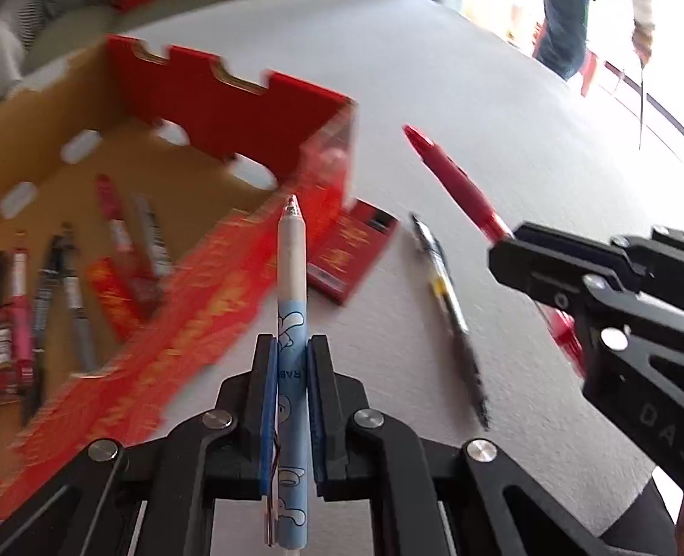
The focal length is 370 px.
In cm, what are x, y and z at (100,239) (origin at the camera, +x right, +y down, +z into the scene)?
(-16.2, -2.5, 21.2)

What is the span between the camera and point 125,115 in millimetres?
270

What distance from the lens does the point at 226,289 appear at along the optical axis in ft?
0.486

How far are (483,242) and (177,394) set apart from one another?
208 mm

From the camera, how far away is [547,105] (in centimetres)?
35.4

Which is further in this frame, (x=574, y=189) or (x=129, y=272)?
(x=574, y=189)

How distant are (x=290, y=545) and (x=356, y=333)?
0.123m

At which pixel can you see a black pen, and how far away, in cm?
(451, 313), 20.7 cm

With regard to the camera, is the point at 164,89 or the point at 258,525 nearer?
the point at 258,525

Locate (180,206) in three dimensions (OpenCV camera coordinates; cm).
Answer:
(-10.9, -4.8, 23.2)

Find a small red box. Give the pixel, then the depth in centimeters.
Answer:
[348, 253], 21.7 centimeters

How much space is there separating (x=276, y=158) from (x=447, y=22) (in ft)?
1.454

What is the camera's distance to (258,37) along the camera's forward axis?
1.245 ft

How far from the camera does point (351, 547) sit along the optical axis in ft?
0.465

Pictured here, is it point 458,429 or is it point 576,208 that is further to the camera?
point 576,208

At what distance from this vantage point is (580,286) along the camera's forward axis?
0.385 ft

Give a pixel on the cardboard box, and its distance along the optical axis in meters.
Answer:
(154, 326), 0.118 meters

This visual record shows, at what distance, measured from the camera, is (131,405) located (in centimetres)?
12.8

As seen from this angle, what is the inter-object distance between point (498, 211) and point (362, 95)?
0.167 metres

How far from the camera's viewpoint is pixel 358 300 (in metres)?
0.209
